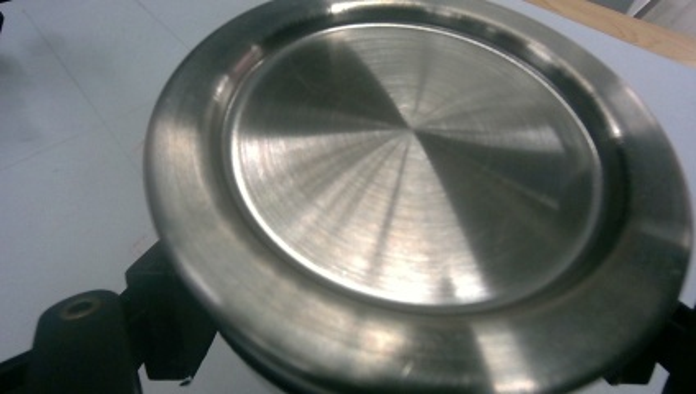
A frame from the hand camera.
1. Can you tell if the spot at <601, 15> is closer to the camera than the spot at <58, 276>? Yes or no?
No.
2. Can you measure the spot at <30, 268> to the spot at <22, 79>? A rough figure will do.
189 millimeters.
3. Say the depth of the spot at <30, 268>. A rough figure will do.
195 millimeters.
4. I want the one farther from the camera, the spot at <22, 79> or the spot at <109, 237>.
The spot at <22, 79>.
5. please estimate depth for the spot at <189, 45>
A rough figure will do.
319 millimeters.
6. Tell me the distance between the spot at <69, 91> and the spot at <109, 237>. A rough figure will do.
157 millimeters.
